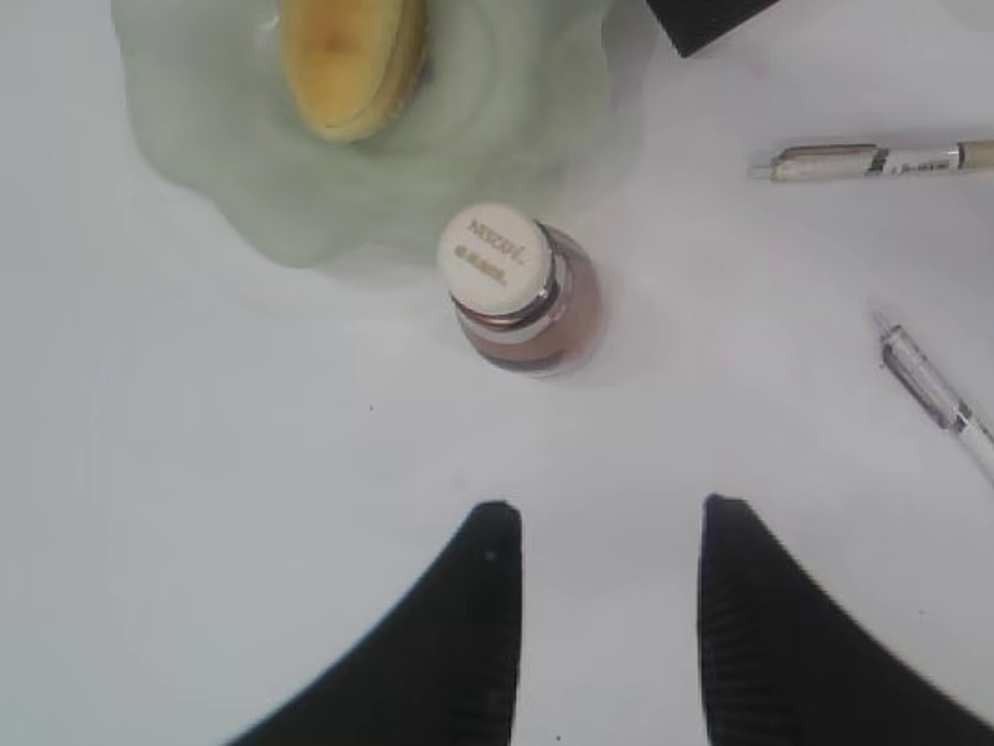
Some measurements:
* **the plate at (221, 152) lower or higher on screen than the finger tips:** Higher.
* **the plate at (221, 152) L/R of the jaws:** Left.
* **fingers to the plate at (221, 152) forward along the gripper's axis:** 30 centimeters.
